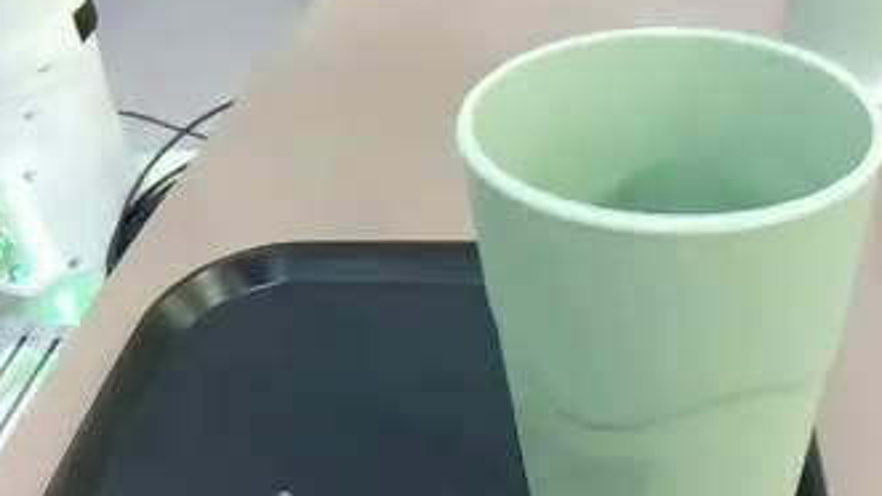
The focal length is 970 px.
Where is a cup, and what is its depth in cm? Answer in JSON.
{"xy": [680, 353], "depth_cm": 17.4}
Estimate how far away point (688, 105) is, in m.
0.23
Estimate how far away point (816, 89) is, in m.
0.21
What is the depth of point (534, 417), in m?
0.21
